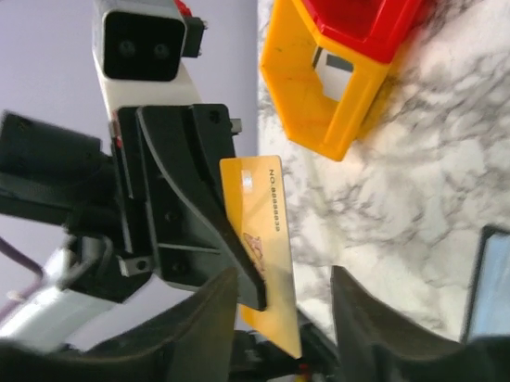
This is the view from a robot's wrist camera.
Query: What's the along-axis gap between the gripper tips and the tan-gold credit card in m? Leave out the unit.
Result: 0.036
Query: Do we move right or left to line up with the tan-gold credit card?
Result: left
